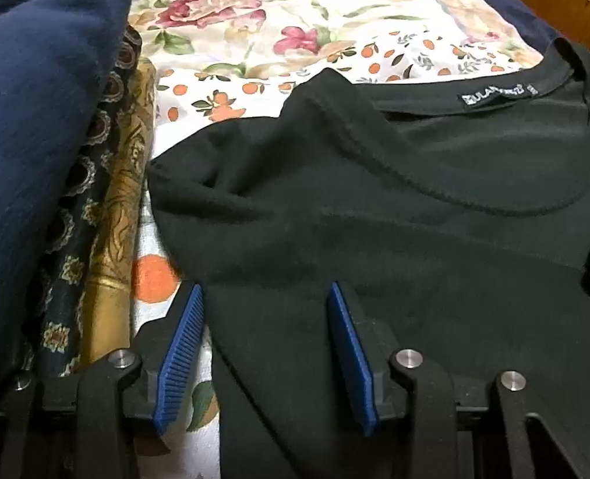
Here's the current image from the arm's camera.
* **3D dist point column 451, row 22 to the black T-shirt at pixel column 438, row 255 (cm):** 74
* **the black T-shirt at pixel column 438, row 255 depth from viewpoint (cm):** 13
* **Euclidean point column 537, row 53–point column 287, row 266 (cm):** 78
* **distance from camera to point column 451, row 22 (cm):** 63
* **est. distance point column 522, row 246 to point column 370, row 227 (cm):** 7
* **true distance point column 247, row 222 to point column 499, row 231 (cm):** 10
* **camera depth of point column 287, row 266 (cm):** 13
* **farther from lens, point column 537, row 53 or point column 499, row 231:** point column 537, row 53
